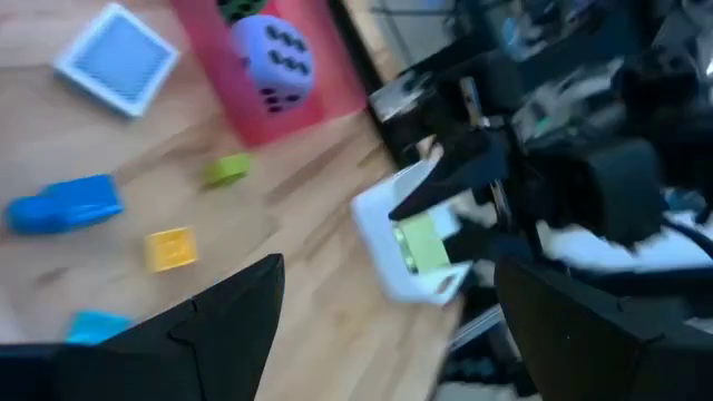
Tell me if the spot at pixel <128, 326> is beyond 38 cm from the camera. no
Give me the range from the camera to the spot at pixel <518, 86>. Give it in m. The depth is 0.232 m.
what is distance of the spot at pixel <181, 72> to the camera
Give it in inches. 14.8 in.
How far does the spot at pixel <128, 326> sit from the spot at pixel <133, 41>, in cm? ~25.0 cm
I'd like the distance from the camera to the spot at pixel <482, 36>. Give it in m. The spot at pixel <482, 36> sits about 0.912 m away.
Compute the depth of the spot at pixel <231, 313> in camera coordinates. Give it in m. Close to 0.072 m.
